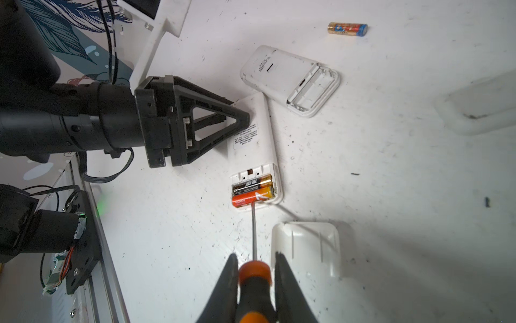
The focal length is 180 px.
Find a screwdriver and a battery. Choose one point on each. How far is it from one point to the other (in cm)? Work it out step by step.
Screwdriver: at (255, 310), depth ≈ 6.4 cm
Battery: at (260, 194), depth ≈ 16.7 cm
Gap across the image ≈ 1.9 cm
Depth gap = 16.7 - 6.4 = 10.3 cm
Total distance = √(gap across the image² + depth gap²) = √(1.9² + 10.3²) = 10.5 cm
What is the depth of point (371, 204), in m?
0.137
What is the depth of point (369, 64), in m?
0.178
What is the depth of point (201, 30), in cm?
40.6
